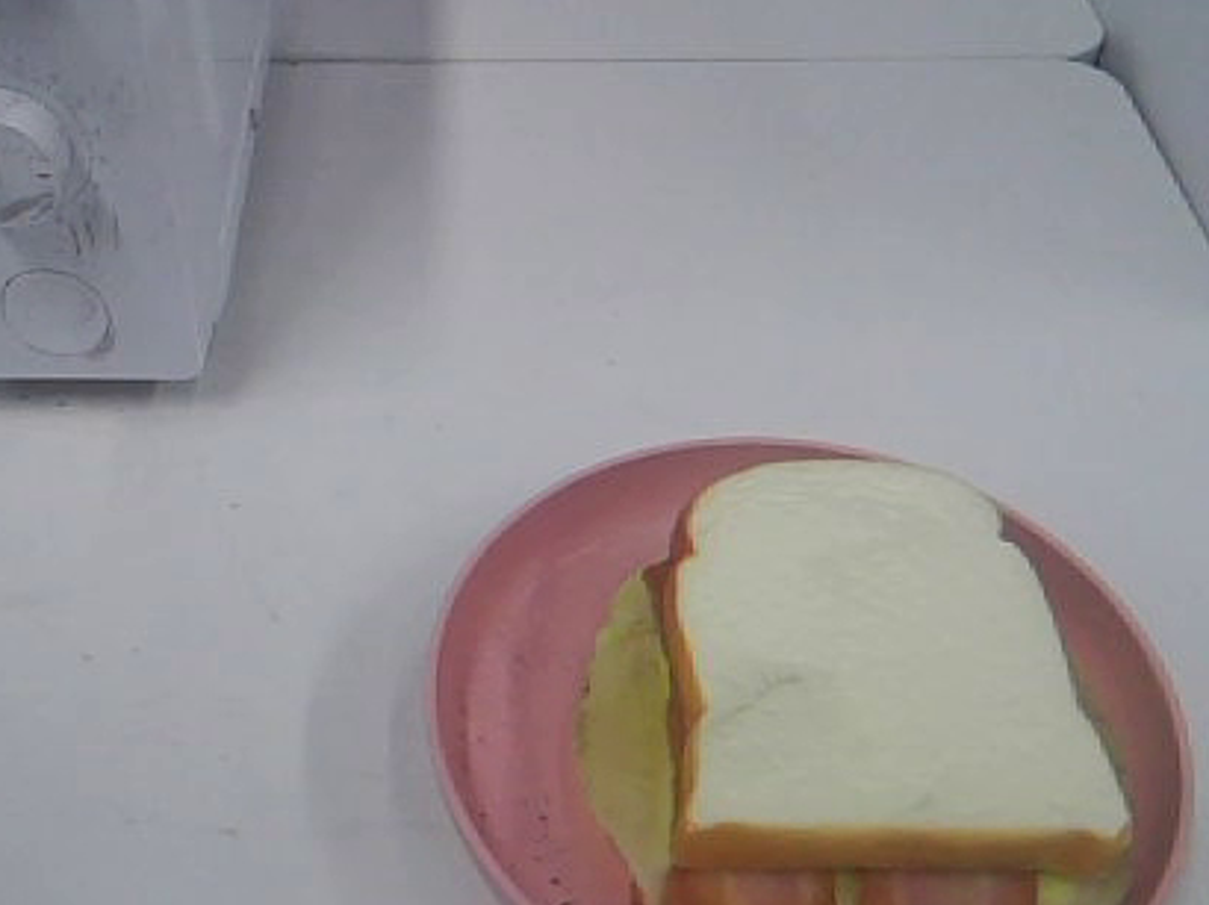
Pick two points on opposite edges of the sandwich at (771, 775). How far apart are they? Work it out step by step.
Physical span ≈ 12.8 cm
Endpoints: (614, 841), (1063, 654)
Span in the image = √((1063 − 614)² + (841 − 654)²) = 486 px
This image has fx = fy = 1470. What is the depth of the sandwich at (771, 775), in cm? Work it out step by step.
Distance = focal length × physical span / span in the image = 1470 × 12.8 / 486 = 38.7 cm
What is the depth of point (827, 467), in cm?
44.1
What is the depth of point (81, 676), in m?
0.459
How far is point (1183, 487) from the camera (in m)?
0.513
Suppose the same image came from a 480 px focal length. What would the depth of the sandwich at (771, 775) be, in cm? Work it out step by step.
Distance = focal length × physical span / span in the image = 480 × 12.8 / 486 = 12.6 cm
